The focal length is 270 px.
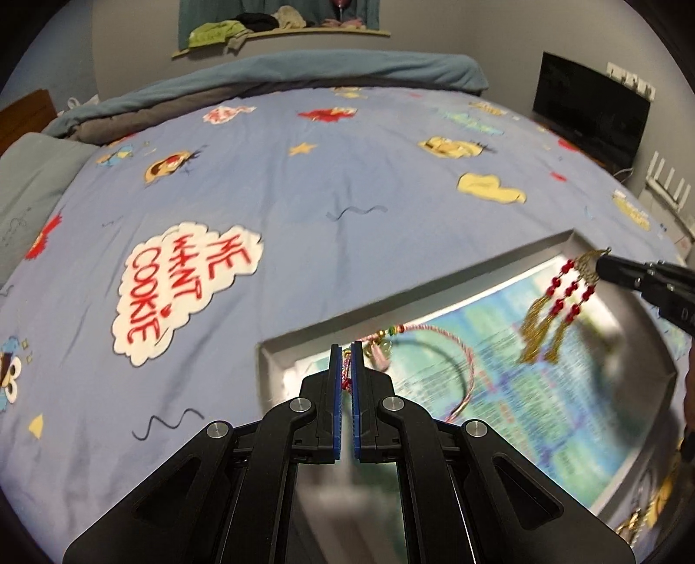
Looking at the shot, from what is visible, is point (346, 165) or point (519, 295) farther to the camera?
point (346, 165)

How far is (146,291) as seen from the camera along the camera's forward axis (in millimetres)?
186

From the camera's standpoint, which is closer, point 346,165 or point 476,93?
point 346,165

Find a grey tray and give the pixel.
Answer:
(391, 300)

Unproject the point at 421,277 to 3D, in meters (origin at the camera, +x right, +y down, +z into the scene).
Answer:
(0.056, -0.007, 0.198)

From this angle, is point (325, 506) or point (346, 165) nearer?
point (325, 506)

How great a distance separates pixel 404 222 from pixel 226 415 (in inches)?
8.38

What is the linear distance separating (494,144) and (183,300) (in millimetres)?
562

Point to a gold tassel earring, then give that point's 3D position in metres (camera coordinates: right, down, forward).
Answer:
[552, 313], at (0.168, 0.022, 0.171)

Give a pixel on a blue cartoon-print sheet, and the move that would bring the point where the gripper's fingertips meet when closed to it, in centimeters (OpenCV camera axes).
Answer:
(269,187), offset (-9.0, -15.0, 15.6)

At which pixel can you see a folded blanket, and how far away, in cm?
(304, 70), 69.0 cm

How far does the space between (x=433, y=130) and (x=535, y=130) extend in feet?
1.520

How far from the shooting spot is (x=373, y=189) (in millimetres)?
278

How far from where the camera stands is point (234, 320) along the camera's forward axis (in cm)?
17.5

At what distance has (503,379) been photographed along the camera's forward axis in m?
0.144

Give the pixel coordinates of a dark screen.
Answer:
(591, 113)

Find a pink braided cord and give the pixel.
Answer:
(471, 380)

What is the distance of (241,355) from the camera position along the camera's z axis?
0.159 m

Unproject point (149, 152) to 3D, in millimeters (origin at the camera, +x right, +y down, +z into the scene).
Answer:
(-438, -297, 414)

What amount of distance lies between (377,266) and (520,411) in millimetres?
148

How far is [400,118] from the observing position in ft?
1.578

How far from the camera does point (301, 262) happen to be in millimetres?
209

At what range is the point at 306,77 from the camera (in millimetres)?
703
